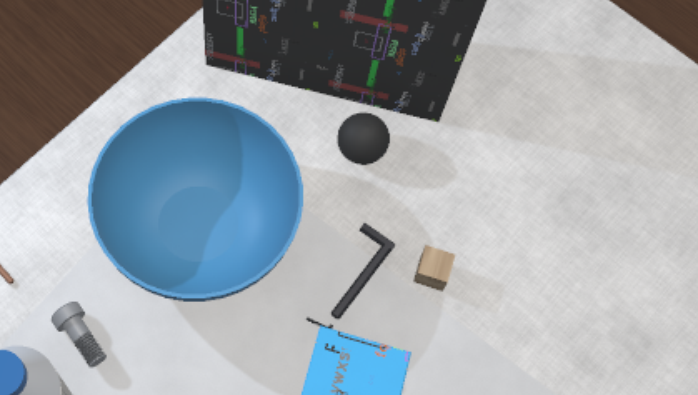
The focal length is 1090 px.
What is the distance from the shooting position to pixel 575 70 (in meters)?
0.963

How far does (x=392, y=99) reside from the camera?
91.2 centimetres

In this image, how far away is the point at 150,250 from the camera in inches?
33.79

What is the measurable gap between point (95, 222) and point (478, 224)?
0.310m

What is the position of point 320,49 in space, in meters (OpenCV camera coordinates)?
(-0.022, -0.118, 0.863)

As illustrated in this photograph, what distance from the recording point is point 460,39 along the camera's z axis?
805 mm

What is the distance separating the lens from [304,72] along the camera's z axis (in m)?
0.904

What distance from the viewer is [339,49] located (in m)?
0.856

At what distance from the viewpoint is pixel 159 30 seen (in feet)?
6.141

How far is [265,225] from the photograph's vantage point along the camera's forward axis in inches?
34.13

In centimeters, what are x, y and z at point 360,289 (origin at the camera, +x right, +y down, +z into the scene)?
(0.9, 7.2, 86.6)

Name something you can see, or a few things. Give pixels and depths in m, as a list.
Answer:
- bolt [79, 332]: 0.815 m
- ball [363, 139]: 0.875 m
- cube [433, 269]: 0.858 m
